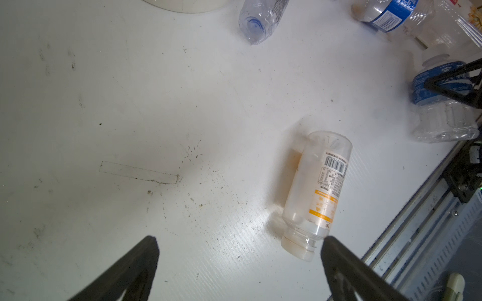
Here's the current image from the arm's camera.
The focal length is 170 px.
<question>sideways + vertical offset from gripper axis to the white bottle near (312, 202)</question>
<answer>Right 8.2 cm, down 4.9 cm.</answer>
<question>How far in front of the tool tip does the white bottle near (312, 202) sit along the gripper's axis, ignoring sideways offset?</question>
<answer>8.4 cm.</answer>
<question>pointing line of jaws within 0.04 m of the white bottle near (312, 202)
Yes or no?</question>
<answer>No.</answer>
